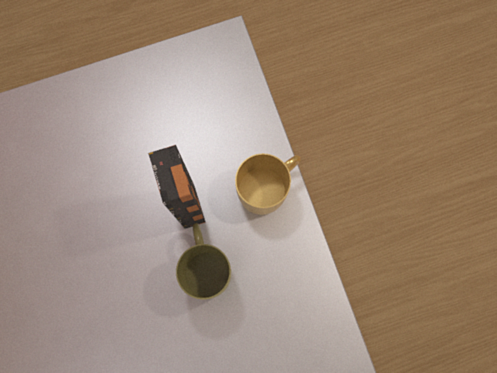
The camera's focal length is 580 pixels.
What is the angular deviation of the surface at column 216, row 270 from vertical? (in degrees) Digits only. 90
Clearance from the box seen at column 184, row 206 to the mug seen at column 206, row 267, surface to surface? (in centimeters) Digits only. 0.5
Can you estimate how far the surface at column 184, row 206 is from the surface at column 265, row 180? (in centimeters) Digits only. 22.6
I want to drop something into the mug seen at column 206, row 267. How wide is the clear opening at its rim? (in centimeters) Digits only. 7.4
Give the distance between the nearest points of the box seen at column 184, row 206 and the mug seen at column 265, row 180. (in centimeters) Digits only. 6.0
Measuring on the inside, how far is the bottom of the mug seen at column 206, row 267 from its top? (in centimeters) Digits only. 9.2
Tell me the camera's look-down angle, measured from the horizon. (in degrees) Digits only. 79
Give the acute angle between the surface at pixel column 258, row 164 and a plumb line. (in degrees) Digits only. 3
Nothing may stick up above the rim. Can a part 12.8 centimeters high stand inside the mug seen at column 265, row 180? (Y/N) N
